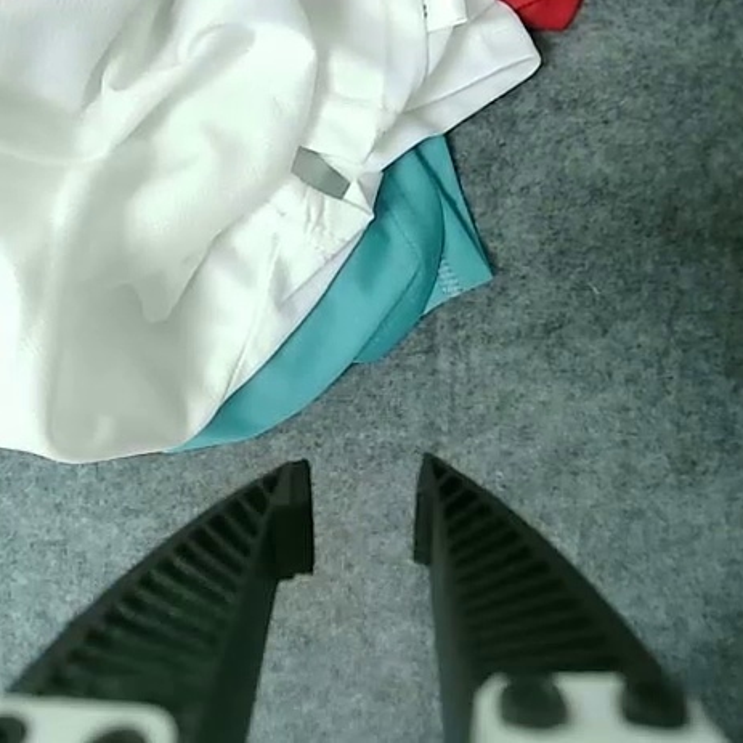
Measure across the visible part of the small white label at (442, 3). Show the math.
Physical size ≈ 1.3 cm
Edge pixels: (425, 6), (464, 0)
Apparent size = √((464 - 425)² + (6 - 0)²) = 39 px
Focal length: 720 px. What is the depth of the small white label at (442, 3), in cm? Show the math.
Depth = focal length · physical size / apparent size = 720 · 1.3 / 39 = 24.0 cm
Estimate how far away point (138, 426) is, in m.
0.213
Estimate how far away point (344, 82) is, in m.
0.221
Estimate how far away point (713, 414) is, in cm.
24.5
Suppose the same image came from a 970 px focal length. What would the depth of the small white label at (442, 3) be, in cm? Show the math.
Depth = focal length · physical size / apparent size = 970 · 1.3 / 39 = 32.3 cm
